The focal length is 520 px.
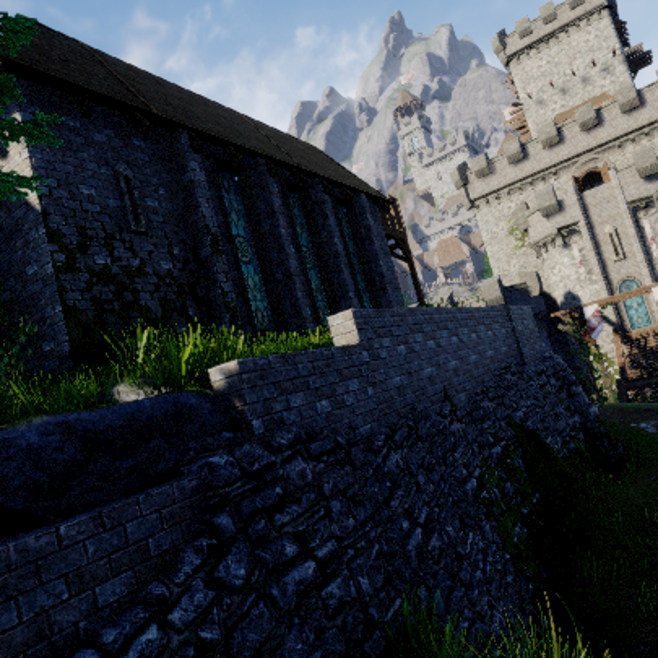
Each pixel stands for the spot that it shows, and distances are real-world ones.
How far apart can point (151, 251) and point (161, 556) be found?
8303 mm

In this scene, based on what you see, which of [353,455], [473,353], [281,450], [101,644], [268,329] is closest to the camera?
[101,644]

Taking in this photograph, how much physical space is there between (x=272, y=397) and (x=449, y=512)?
4.29m

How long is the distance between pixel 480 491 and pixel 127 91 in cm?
1200

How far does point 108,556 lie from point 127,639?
654 millimetres

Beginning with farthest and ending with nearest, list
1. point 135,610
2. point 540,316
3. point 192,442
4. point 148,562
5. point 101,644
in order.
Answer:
point 540,316
point 192,442
point 148,562
point 135,610
point 101,644

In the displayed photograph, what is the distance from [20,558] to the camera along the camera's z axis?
378cm

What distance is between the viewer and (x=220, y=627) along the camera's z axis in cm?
455

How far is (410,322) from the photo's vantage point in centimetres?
1064

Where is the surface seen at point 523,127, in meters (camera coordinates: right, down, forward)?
(23.68, -24.41, 63.61)

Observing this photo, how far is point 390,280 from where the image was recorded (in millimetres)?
21621

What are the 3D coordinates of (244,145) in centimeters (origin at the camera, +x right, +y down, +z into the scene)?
(-243, -527, 1509)

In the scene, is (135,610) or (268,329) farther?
(268,329)

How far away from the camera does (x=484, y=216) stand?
158 ft

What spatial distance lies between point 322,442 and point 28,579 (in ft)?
12.6

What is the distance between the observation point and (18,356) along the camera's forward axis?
9.53 m

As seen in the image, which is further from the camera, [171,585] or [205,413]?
[205,413]

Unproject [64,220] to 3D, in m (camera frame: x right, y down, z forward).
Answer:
(-5.11, -2.09, 10.09)

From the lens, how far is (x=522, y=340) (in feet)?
57.3

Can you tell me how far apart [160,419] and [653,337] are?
137ft

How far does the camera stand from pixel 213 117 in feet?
51.4

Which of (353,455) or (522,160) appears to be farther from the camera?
(522,160)

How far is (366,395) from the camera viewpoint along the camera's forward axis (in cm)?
841
